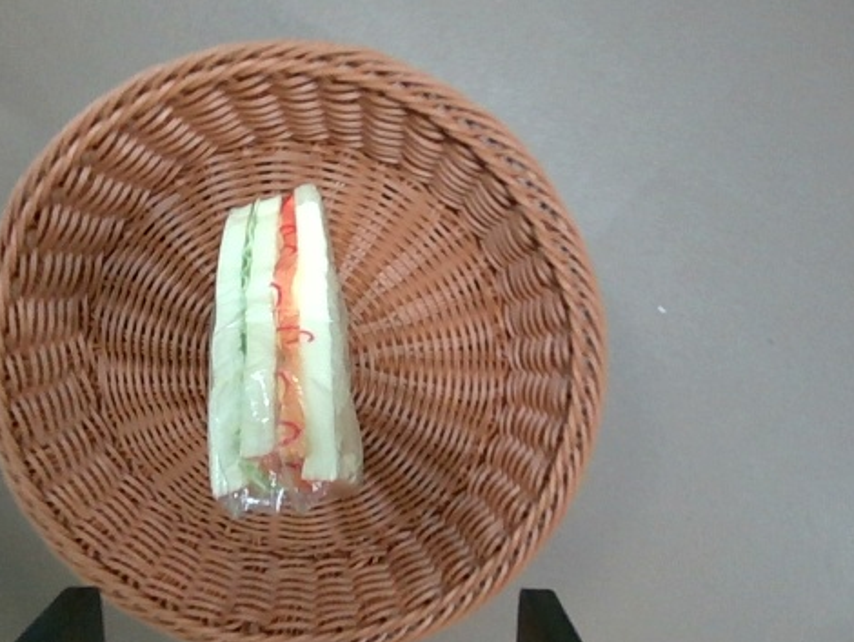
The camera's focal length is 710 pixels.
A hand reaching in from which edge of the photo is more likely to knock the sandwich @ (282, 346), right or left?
left
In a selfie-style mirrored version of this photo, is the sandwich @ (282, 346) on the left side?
no
